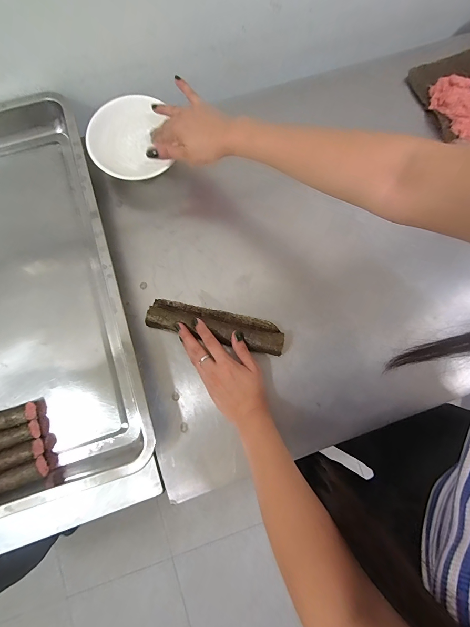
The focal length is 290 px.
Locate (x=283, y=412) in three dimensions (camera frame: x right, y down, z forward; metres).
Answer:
(0.071, 0.145, 0.432)

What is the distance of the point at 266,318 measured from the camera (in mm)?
464

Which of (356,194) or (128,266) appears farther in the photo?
(128,266)

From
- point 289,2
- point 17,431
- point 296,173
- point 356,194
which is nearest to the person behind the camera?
point 356,194

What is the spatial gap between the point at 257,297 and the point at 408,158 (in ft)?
0.870

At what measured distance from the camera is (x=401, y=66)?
0.544 m

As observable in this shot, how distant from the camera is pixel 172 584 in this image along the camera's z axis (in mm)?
1086

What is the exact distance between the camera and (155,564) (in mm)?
1104

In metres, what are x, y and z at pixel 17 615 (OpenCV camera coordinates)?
(-0.762, 1.058, 1.032)

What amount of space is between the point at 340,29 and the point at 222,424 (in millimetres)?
700

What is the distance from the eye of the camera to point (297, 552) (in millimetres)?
251

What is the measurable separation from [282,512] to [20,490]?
339 millimetres

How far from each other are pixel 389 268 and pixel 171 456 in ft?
1.469

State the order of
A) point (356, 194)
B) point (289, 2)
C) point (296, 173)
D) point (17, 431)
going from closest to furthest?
point (356, 194) → point (296, 173) → point (17, 431) → point (289, 2)

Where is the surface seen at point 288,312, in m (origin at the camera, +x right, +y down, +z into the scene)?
(0.087, -0.002, 0.473)

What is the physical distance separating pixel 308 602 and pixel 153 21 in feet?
2.431

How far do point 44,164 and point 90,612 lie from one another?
57.81 inches

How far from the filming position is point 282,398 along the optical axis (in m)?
0.437

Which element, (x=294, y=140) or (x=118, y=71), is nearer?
(x=294, y=140)

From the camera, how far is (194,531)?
1107 millimetres

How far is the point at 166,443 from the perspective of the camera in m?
0.421

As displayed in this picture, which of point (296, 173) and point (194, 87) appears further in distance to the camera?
point (194, 87)

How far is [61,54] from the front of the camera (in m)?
0.453
